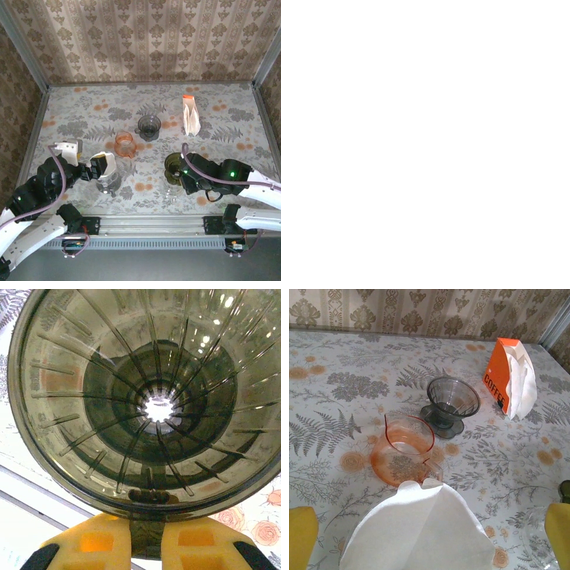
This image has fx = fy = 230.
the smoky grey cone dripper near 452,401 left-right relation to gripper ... right
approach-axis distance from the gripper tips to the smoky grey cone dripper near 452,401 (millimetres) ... 376
